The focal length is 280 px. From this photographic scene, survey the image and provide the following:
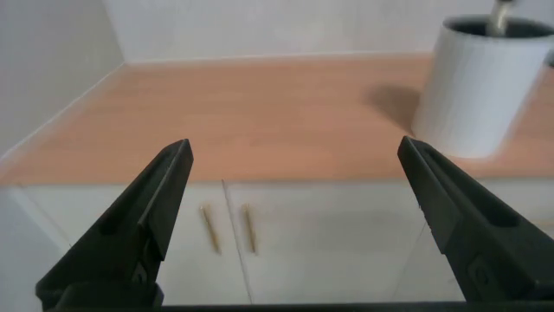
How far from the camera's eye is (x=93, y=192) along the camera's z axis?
50.3 cm

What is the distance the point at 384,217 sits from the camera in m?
0.556

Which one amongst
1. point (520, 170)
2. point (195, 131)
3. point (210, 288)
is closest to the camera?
point (520, 170)

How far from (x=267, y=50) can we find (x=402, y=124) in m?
0.558

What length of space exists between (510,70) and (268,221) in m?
0.463

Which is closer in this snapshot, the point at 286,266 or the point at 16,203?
the point at 16,203

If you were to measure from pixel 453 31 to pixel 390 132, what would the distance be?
0.206 m

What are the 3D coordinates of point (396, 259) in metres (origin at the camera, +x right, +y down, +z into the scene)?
(0.285, 0.238, 0.668)

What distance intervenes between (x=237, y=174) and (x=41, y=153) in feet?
1.363

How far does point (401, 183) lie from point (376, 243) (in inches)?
8.12

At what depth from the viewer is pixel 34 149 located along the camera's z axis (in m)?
0.577

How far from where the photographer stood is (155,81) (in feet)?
2.764

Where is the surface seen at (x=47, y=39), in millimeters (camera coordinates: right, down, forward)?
(-558, -292, 676)

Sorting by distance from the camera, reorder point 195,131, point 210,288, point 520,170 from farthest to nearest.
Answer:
point 210,288
point 195,131
point 520,170

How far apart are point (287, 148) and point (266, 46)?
54.6cm

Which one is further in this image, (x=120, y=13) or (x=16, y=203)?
(x=120, y=13)

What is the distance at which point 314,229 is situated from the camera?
583 mm

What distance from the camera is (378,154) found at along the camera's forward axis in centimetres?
51.4

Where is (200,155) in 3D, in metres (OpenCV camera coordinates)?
(-0.143, -0.008, 0.530)

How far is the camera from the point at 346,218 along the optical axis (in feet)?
1.838

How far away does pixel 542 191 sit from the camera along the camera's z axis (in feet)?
1.673

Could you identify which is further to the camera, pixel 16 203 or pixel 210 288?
pixel 210 288

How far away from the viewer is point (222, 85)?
79.7cm
